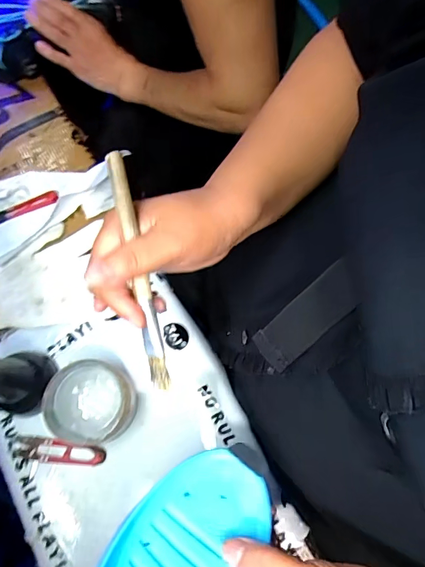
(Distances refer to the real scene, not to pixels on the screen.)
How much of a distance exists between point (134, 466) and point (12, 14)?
63.3 cm

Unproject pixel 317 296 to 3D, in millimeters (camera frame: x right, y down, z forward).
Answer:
(73, 9, 282)

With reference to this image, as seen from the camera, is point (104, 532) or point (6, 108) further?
point (6, 108)

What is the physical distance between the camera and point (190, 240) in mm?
256

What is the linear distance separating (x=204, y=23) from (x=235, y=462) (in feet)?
1.61

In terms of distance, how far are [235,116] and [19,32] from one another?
0.34 m

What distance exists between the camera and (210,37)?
51.3 centimetres

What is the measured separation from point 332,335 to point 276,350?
0.04 m

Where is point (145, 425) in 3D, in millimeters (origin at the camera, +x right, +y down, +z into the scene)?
(-74, 156, 446)

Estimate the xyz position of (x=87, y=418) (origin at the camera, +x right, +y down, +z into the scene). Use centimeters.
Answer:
(-13.3, 14.4, 43.3)

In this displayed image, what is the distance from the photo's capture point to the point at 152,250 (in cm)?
24.5

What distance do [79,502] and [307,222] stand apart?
359 millimetres

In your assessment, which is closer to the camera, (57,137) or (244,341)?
(244,341)

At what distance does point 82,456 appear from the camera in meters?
0.43

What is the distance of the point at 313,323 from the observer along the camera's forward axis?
0.28 m

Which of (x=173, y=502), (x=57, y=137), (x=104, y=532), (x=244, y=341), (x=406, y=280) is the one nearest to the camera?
(x=406, y=280)

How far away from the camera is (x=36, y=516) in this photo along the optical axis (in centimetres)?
41.4

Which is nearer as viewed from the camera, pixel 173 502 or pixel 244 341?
pixel 173 502

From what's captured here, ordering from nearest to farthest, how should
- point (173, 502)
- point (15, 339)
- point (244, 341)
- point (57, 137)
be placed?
point (173, 502) < point (244, 341) < point (15, 339) < point (57, 137)

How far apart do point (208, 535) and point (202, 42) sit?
544 mm

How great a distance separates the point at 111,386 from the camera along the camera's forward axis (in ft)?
1.44

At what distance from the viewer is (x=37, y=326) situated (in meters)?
0.48

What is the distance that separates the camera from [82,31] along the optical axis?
60.9cm
